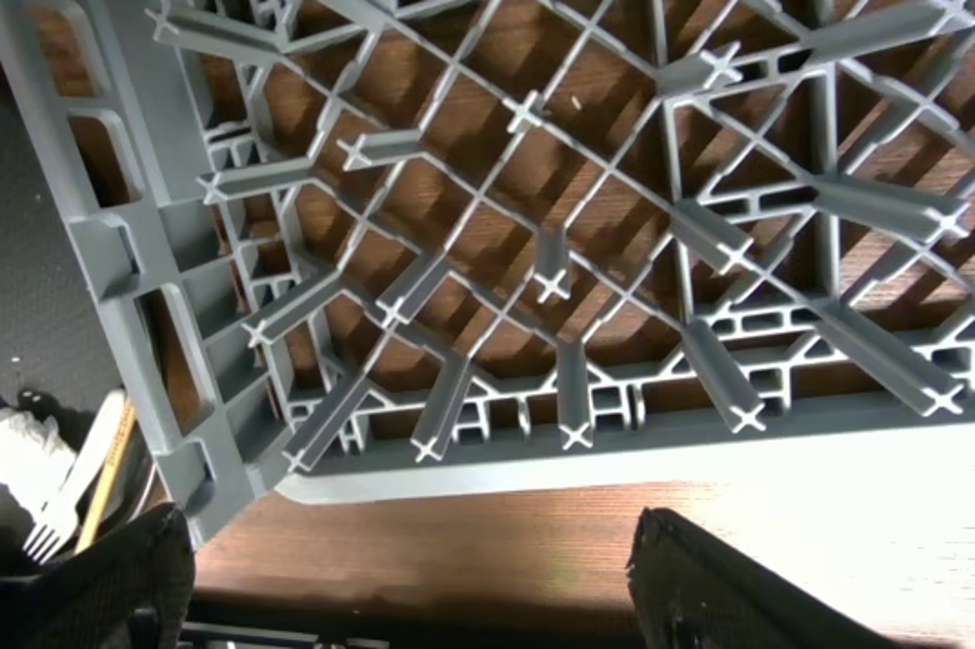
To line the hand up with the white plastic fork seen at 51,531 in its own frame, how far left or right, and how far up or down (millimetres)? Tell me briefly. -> Move 254 millimeters to the left and 234 millimeters down.
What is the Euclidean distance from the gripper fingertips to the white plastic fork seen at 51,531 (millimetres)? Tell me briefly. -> About 419 millimeters from the white plastic fork seen at 51,531.
